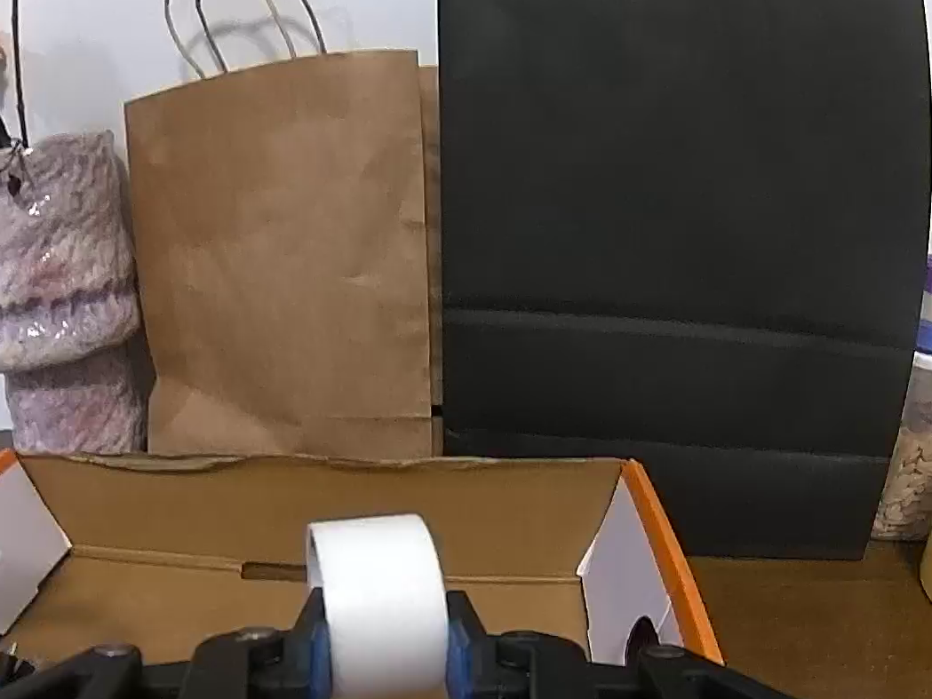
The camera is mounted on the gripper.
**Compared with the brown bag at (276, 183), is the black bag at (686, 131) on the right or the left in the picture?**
right

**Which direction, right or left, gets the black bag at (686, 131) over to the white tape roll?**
left

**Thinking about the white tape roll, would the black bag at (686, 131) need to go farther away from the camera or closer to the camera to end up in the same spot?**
closer

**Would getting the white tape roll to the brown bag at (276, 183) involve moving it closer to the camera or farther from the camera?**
farther

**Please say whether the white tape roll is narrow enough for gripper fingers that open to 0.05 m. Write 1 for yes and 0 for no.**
1

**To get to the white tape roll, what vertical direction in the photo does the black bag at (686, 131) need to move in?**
down

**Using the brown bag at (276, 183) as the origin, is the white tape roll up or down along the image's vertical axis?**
down

